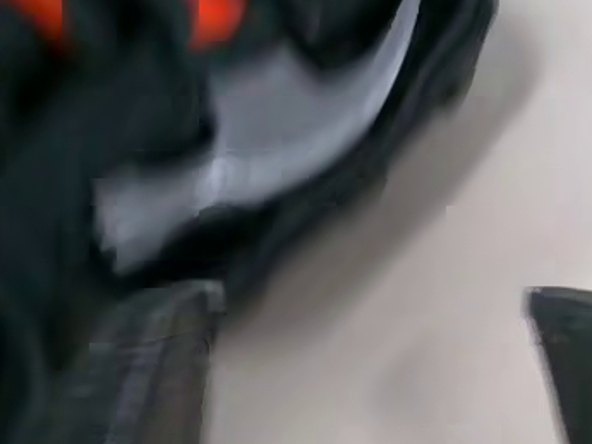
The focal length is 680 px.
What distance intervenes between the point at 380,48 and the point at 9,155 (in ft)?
0.318

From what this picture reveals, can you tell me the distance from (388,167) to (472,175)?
2.1cm

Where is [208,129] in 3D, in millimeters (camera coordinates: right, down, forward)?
(-21, -23, 173)

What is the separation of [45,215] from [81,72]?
0.042m

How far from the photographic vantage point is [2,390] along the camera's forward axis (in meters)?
0.152

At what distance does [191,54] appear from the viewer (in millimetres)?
185

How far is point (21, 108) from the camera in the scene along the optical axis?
0.183 m

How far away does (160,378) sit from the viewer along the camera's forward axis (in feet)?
0.240

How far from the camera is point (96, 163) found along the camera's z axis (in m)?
0.171

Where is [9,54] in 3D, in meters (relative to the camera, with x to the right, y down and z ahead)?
(-0.078, -0.045, 0.193)

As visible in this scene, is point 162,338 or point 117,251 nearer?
point 162,338

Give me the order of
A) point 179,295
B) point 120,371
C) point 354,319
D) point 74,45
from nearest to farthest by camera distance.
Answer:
point 120,371 < point 179,295 < point 354,319 < point 74,45

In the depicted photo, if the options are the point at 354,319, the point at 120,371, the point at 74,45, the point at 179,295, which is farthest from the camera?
the point at 74,45

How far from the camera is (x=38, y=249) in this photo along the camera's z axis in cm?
16.6

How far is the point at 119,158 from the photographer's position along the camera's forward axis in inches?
6.75

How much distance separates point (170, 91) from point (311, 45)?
3.8 centimetres

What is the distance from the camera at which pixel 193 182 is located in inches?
6.55

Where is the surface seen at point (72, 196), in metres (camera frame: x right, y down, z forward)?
(-0.053, -0.006, 0.168)

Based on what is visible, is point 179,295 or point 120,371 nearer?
point 120,371

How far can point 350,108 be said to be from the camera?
0.557 feet

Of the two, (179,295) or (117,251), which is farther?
(117,251)

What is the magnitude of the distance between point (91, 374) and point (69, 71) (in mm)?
134
